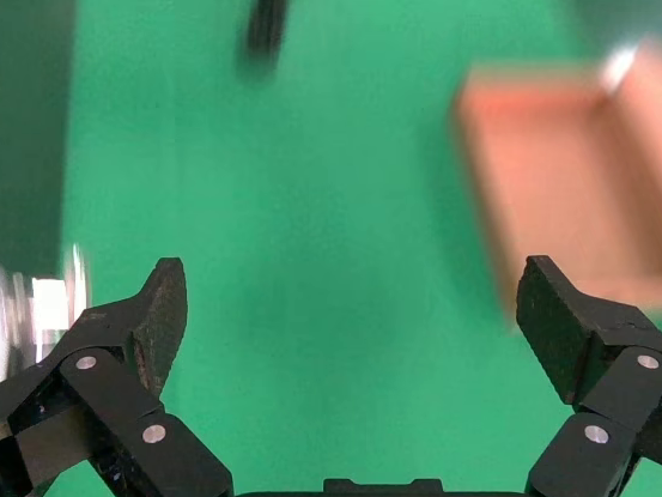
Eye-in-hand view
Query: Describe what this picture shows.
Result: Two black gripper fingers reach over a green surface, with a blurry open orange-brown box on the right, a shiny object on the left and a dark object at the top.
Query: Quick one: depth of pixel <97, 231>, in cm? Answer in JSON.
Result: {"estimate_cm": 45.5}
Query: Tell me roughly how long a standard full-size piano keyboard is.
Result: A standard 88-key piano keyboard is about 1.2 metres (4 feet) long.
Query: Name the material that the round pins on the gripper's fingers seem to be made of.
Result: Silvery metal
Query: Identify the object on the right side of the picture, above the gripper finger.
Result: It is an open, orange-brown box.
